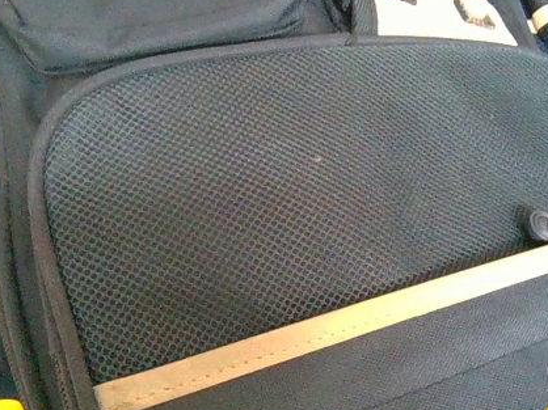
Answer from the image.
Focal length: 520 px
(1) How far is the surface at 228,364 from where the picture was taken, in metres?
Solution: 0.137 m.
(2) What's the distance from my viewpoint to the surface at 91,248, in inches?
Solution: 5.6 in.
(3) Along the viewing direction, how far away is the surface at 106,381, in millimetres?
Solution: 130 mm.
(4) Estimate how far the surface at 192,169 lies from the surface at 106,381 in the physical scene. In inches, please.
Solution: 2.6 in.
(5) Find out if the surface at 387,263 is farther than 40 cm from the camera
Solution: No.
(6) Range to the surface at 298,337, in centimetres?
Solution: 14.4 cm.
